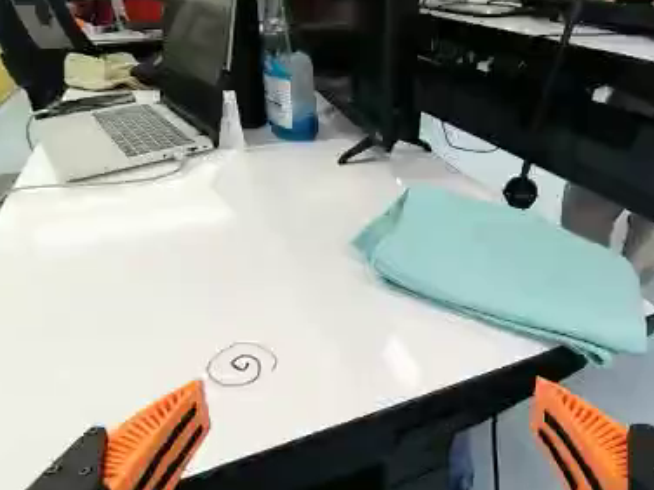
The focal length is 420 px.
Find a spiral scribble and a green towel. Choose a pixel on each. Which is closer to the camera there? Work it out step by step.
Spiral scribble: at (242, 367), depth ~ 31.9 cm
Green towel: at (507, 270), depth ~ 39.3 cm
Compare the depths: 31.9 < 39.3
Answer: spiral scribble
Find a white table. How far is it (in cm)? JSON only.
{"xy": [140, 285], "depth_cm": 39.3}
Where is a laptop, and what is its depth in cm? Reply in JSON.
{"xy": [146, 113], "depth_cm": 76.5}
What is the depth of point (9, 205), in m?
0.505
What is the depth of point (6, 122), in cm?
326.7
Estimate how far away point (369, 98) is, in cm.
57.2
